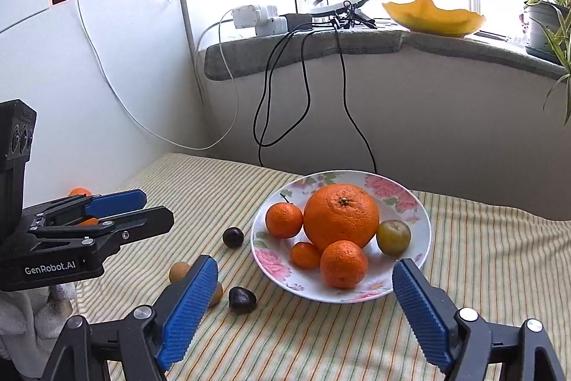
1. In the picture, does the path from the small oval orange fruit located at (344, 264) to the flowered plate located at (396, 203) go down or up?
up
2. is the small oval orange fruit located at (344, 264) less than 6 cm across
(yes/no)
yes
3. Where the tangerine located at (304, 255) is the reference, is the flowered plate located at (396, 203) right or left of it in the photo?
right
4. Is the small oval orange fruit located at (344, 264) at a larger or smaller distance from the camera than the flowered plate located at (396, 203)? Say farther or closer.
closer
